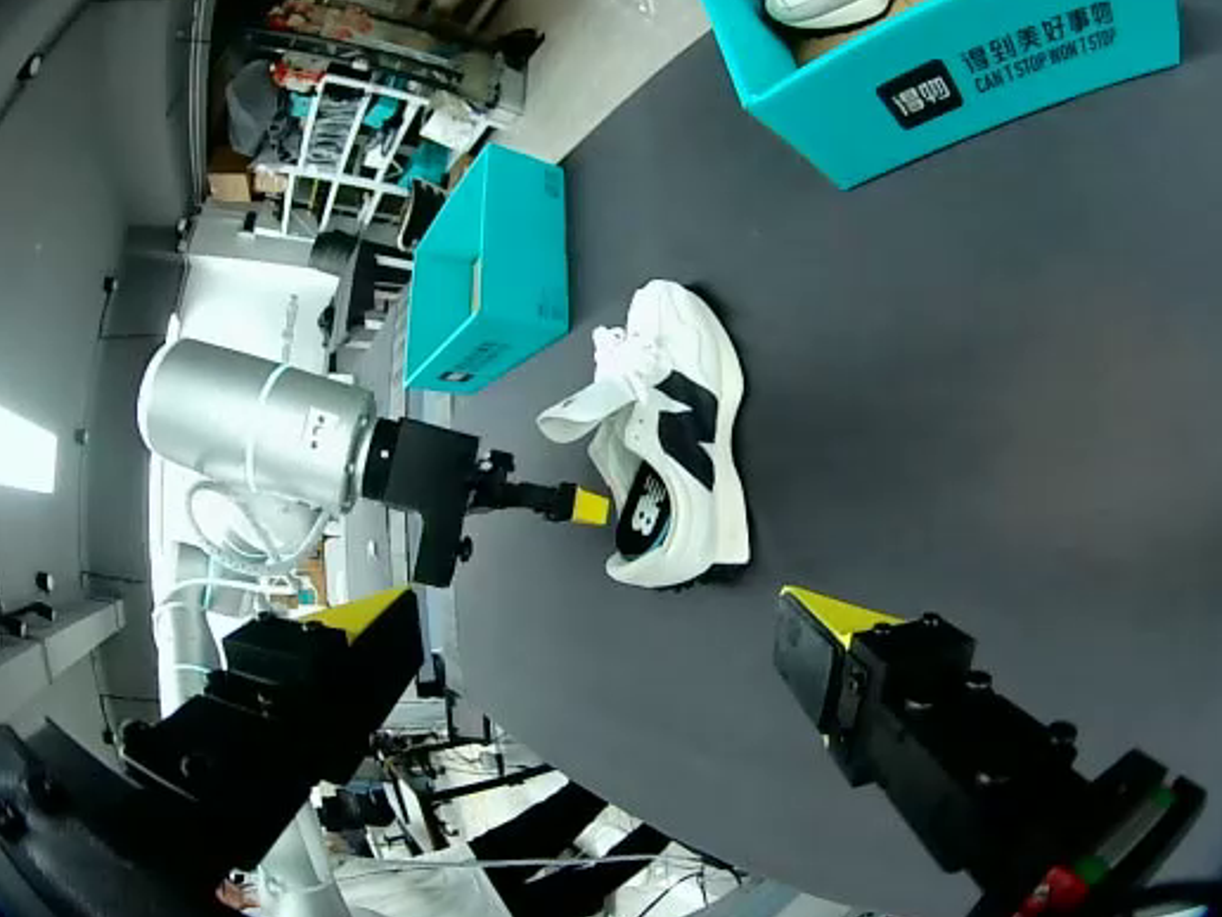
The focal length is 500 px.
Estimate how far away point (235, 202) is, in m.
3.815
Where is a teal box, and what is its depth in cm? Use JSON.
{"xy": [493, 259], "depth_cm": 63.0}
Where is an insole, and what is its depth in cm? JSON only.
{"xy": [645, 517], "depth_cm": 41.5}
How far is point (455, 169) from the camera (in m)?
3.533
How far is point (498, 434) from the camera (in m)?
0.849
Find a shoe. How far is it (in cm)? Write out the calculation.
Position in the image: (661, 401)
Edge pixels: (609, 330), (719, 564)
Size in the image = sqrt((719 - 609)**2 + (564 - 330)**2) = 259 px
Physical size ~ 23.1 cm
Distance = focal length * physical size / size in the image = 500 * 23.1 / 259 = 44.6 cm
